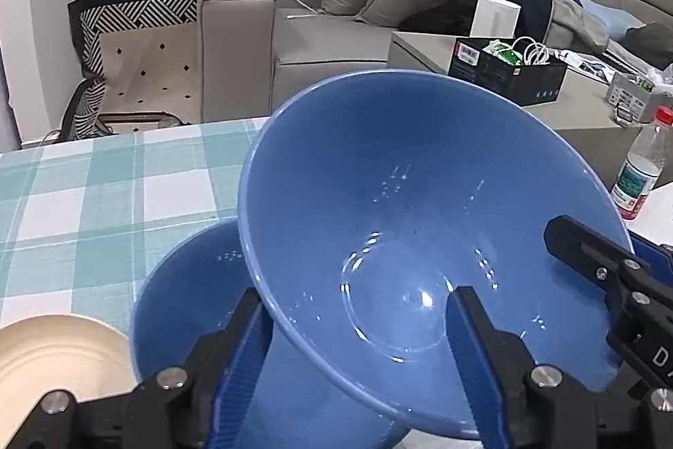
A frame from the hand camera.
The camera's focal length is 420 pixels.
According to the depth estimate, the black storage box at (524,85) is 597 millimeters from the camera.
